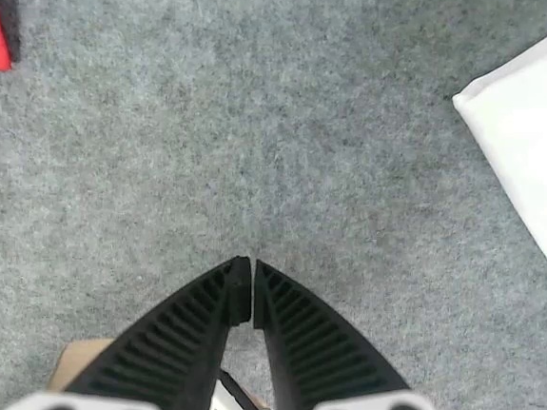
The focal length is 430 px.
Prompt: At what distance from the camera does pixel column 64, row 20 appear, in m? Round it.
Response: 0.20 meters

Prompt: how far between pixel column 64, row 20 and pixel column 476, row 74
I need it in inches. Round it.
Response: 8 inches

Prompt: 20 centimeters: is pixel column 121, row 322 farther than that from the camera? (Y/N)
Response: Y

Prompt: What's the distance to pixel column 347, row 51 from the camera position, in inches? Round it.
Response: 8 inches

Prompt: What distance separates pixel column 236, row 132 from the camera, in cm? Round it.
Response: 22 centimeters

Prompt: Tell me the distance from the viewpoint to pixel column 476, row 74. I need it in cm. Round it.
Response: 21 centimeters

